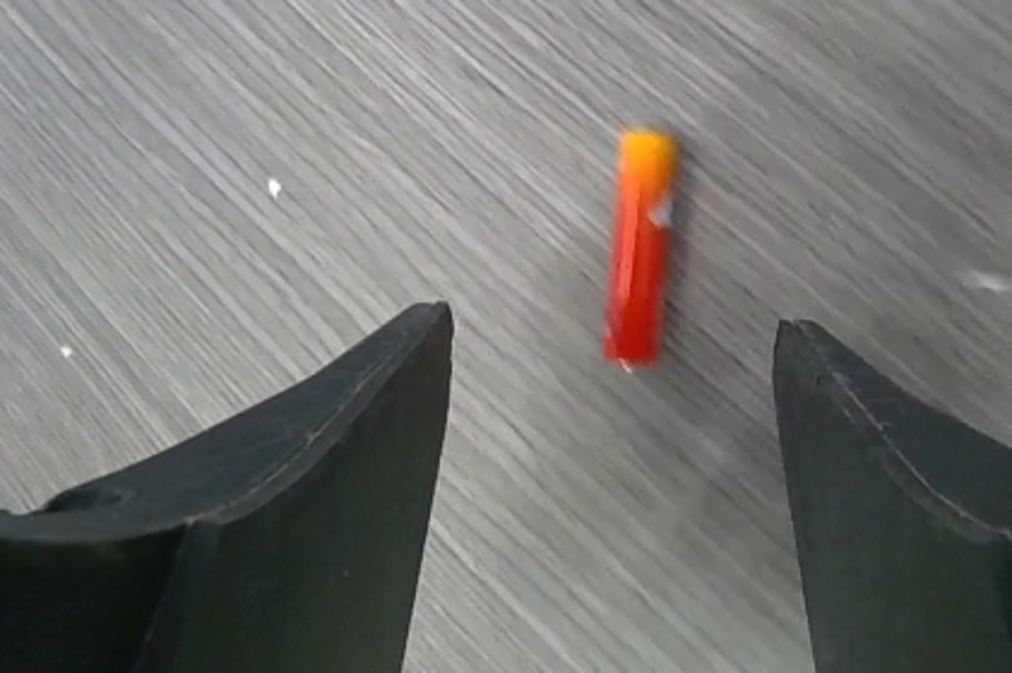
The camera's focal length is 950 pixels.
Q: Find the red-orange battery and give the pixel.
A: (x=638, y=251)
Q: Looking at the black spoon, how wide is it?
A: No black spoon in this image.
